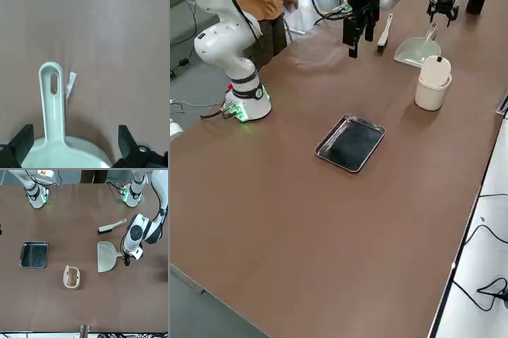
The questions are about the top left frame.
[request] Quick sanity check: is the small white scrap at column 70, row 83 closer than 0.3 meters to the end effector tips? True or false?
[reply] True.
